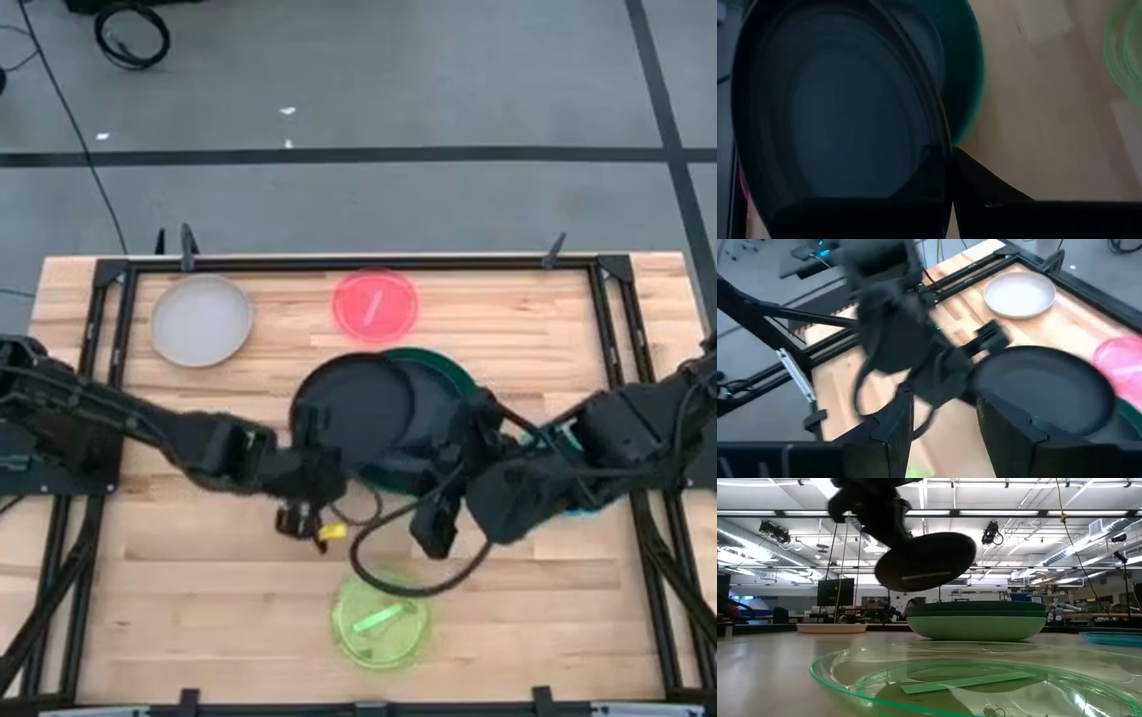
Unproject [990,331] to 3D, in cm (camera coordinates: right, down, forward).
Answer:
(8.0, -3.7, 28.1)

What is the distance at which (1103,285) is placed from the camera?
1.67 m

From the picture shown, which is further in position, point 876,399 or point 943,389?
point 876,399

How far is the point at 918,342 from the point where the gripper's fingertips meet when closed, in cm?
9.6

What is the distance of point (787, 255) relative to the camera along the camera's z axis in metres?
0.99

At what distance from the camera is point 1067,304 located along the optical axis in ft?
1.87

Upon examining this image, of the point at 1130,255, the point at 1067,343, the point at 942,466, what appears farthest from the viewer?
the point at 1130,255

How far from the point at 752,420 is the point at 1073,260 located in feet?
8.00

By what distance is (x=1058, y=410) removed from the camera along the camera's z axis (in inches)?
11.96

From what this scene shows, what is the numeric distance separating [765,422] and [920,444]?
0.43 m

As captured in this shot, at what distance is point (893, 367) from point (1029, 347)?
0.836 feet

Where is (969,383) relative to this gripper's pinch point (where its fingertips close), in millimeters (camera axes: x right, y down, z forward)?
(45, 14, 189)

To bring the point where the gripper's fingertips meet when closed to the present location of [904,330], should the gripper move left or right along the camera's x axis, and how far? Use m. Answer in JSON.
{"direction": "left", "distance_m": 0.032}

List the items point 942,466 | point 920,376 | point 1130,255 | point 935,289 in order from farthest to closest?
point 1130,255, point 935,289, point 942,466, point 920,376

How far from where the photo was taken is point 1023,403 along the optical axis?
317 millimetres

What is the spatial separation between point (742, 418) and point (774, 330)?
0.937ft

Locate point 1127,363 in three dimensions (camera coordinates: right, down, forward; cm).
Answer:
(42.5, 0.8, 45.7)

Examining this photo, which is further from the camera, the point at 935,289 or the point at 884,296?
the point at 935,289

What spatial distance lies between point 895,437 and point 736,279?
12.391ft

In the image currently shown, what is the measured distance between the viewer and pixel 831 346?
66.0 cm

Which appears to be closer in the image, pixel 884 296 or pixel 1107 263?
pixel 884 296

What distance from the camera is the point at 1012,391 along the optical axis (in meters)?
0.33

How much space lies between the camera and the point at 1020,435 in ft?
0.23

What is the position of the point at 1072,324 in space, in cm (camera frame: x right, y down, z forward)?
(35.8, -8.9, 53.4)

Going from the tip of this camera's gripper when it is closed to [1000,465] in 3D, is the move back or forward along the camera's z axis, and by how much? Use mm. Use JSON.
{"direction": "back", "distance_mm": 25}

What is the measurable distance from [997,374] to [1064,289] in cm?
43.2

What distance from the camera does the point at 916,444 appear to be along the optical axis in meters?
0.45
